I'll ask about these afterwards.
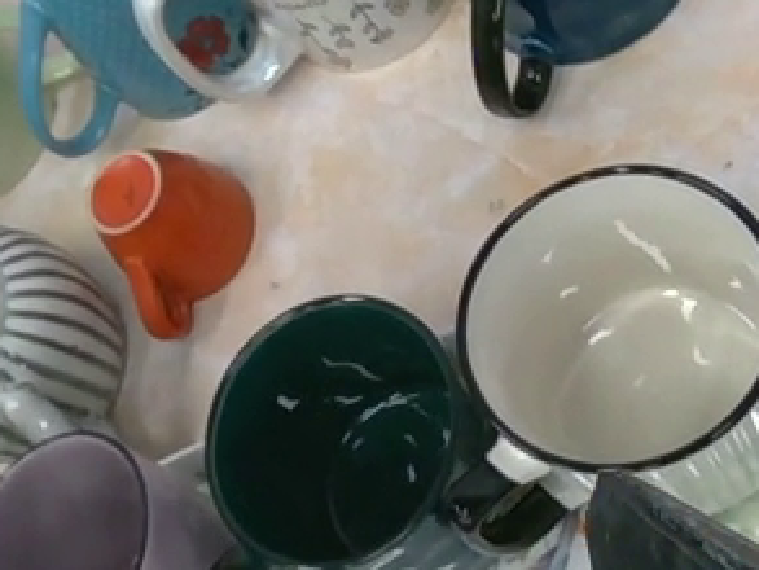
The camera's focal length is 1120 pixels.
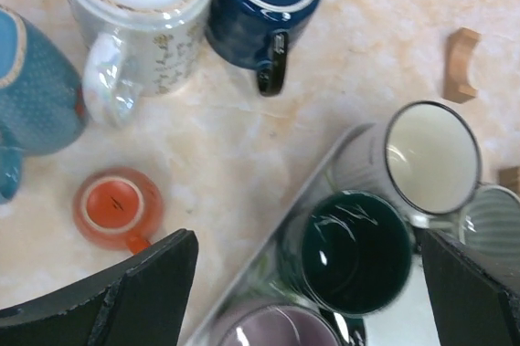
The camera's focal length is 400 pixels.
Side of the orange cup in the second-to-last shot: left.
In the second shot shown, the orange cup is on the left.
